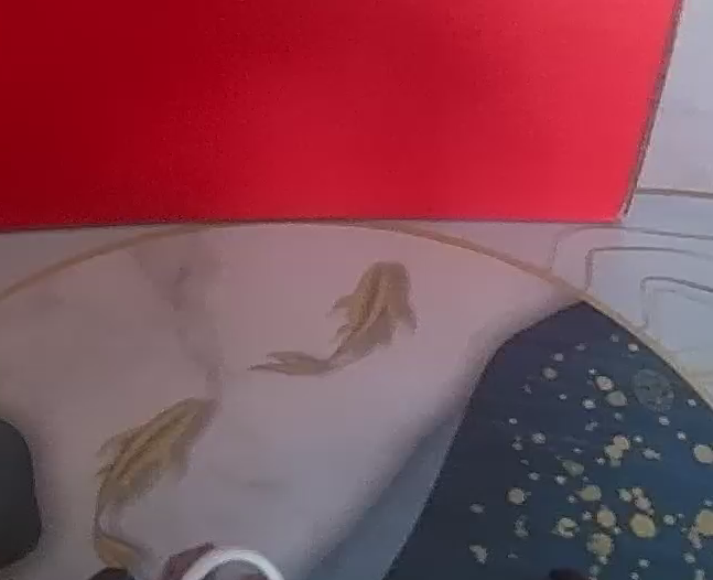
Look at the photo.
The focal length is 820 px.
Looking through the camera, the spot at pixel (694,164) is about 282 mm away.
Measured in 3D, the distance from the spot at pixel (365,442) to the spot at pixel (99,50) is 120 mm.
The spot at pixel (347,149) is more remote from the camera than the spot at pixel (365,442) by 38 mm.
The distance from the camera to the spot at pixel (472,227) is 248 mm.
In this image, the depth of the spot at pixel (99,50) is roughly 200 mm.
The spot at pixel (175,360) is at a depth of 207 mm.
